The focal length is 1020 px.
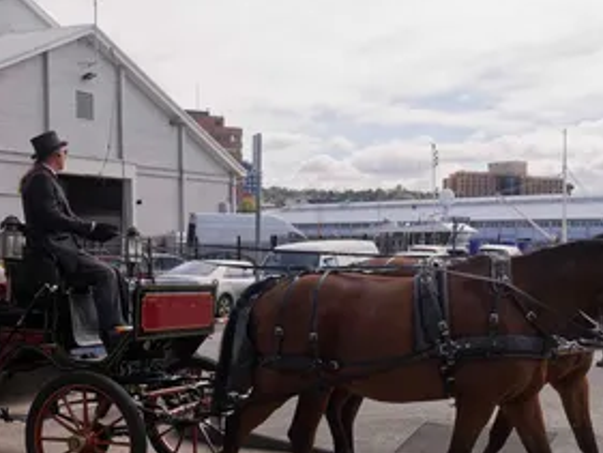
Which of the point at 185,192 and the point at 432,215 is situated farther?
the point at 432,215

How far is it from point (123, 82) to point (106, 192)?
454 cm

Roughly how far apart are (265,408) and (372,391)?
0.74 m

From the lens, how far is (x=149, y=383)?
7004 millimetres

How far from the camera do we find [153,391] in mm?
6987

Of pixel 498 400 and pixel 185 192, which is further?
pixel 185 192

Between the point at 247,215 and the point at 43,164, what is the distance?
34869 mm

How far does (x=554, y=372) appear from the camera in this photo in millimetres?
6370

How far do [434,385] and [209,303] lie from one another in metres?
2.13

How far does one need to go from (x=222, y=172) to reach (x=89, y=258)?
136 feet

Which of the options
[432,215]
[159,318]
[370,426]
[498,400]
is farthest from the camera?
[432,215]

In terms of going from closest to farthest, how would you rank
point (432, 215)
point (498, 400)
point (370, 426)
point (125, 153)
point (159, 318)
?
point (498, 400)
point (159, 318)
point (370, 426)
point (125, 153)
point (432, 215)

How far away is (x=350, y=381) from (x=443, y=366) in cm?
64

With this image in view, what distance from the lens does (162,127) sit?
44348mm

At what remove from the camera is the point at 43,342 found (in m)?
7.05

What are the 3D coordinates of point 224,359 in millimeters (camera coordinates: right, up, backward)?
(-516, -888, -6759)

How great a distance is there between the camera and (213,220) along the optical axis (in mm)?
41299

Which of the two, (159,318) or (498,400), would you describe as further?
(159,318)

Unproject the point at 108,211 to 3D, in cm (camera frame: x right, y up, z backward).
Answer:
(-804, 63, -4221)

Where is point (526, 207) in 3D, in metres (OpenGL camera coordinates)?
(16.20, 1.34, -75.02)

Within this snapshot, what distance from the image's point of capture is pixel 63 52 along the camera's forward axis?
1535 inches

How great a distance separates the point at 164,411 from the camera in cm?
702

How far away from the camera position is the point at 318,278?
21.9 feet
